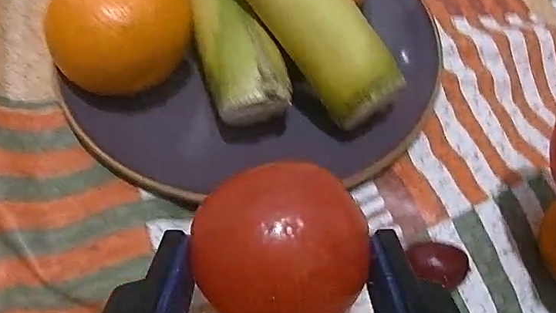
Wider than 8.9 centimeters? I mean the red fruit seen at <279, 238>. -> No
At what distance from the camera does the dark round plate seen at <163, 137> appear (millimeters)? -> 196
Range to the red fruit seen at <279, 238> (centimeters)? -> 10.2
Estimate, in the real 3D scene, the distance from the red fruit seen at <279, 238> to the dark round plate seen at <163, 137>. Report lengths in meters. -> 0.108
